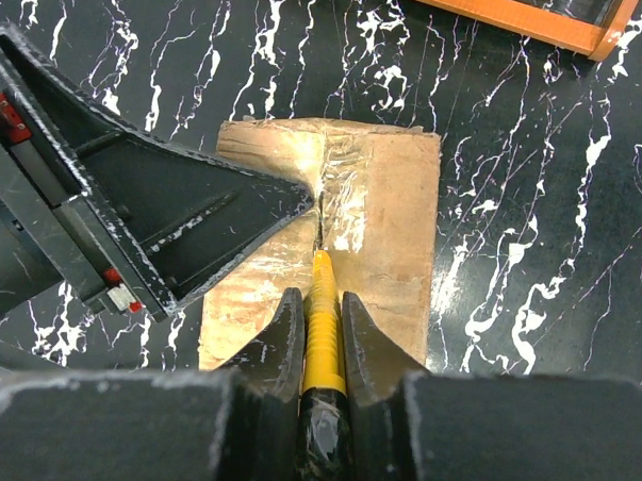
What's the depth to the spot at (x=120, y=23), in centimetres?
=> 45.9 centimetres.
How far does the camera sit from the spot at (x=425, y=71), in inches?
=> About 15.2 inches from the camera.
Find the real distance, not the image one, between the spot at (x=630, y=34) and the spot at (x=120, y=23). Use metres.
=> My estimate is 0.496 metres.
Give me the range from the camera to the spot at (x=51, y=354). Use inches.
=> 18.7 inches.
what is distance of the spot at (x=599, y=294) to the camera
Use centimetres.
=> Close to 34.9 centimetres.
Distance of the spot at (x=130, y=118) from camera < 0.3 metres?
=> Nope.
